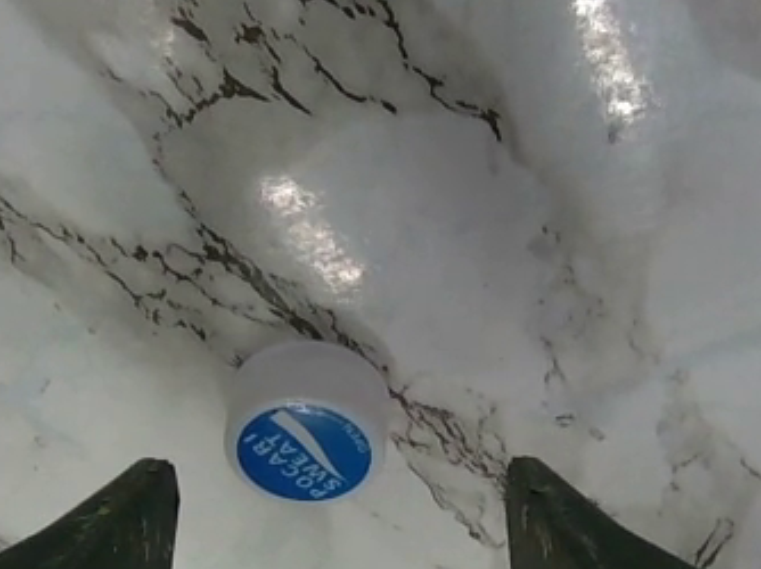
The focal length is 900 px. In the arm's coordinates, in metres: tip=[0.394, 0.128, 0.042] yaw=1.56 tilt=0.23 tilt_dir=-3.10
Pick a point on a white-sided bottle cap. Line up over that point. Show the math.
White-sided bottle cap: at (311, 403)
Where the gripper would land: (341, 428)
Gap right in the image ≈ -0.005 m
Gap up in the image ≈ 0.005 m
Image right, in the arm's axes = (cos(yaw), sin(yaw)) = (cos(1.56), sin(1.56)) = (0.011, 1.000)
Image up, in the arm's axes = (-sin(yaw), cos(yaw)) = (-1.000, 0.011)
Move = gap right * image right + gap up * image up = -0.005 * (0.011, 1.000) + 0.005 * (-1.000, 0.011) = (-0.005, -0.005) m
New position = tip + move = (0.394, 0.128) + (-0.005, -0.005) = (0.389, 0.123) m
Length of the move = sqrt((-0.005)^2 + (-0.005)^2) = 0.007 m
Already lined up (within 0.02 m)? 0.007 < 0.02, so yes
